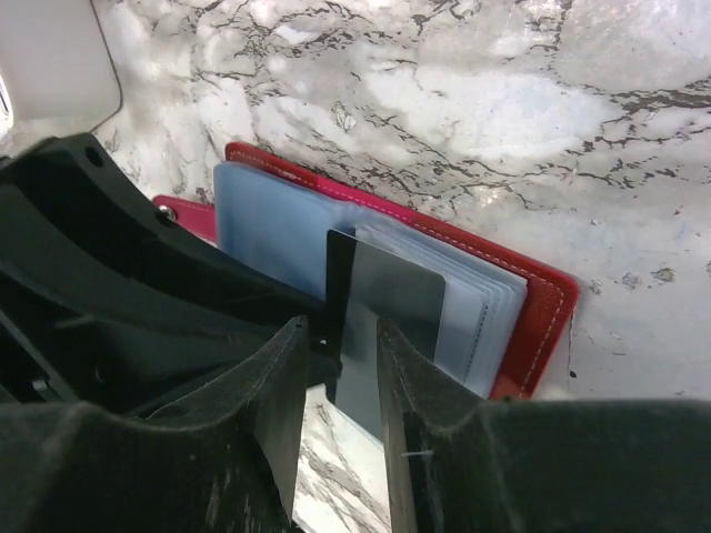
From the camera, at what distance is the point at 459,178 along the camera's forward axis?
5.40 inches

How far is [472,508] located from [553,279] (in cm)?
10.3

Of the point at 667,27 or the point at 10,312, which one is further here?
the point at 10,312

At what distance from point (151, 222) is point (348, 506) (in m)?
0.192

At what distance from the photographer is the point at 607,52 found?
10.2cm

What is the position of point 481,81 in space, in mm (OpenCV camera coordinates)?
(35, -53, 123)

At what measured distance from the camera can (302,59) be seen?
0.162m

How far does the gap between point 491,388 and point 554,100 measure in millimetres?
91

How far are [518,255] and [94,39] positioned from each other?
0.259 metres

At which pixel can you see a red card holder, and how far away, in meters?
(543, 305), 0.130 meters

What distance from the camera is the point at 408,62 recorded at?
0.135m

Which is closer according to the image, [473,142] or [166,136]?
[473,142]

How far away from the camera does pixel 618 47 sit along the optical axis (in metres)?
0.100

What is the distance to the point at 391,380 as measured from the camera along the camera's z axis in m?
0.091

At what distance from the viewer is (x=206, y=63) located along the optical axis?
0.200 m

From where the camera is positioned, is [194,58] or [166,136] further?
[166,136]

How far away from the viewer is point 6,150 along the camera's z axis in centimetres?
25.2

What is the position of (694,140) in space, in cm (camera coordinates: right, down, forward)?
(7.6, -2.9, 9.7)
